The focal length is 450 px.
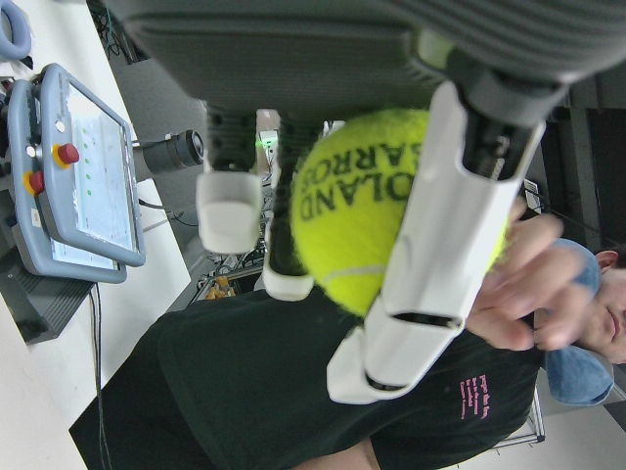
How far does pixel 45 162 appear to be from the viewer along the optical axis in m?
0.55

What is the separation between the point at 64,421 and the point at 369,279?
2.069ft

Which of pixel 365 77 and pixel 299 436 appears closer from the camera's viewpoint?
pixel 365 77

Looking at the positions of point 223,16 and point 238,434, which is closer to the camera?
point 223,16

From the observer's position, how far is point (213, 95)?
0.10m

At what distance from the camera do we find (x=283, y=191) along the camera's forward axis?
155 millimetres

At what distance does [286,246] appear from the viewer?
6.16 inches

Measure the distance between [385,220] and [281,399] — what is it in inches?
28.71

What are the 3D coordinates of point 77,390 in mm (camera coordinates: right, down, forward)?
(-352, 234, 671)

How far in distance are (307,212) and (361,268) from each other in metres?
0.02

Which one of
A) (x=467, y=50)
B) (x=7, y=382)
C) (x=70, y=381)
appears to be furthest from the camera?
(x=70, y=381)

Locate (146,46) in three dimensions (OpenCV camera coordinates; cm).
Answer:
(-3.1, -3.5, 8.4)

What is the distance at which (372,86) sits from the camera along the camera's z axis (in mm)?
95

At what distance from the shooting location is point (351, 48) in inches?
3.13

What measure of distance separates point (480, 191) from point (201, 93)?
0.06 m

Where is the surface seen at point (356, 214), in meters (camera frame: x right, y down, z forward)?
(0.009, -0.004, 0.100)

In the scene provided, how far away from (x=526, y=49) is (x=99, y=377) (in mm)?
795

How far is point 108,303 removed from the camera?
0.78 m

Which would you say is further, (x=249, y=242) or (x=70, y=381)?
(x=70, y=381)

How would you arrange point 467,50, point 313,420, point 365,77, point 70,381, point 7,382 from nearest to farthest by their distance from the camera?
point 467,50 < point 365,77 < point 7,382 < point 70,381 < point 313,420

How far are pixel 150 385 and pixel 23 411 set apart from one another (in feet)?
0.89

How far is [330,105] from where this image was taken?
0.11m

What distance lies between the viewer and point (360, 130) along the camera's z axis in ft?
0.34
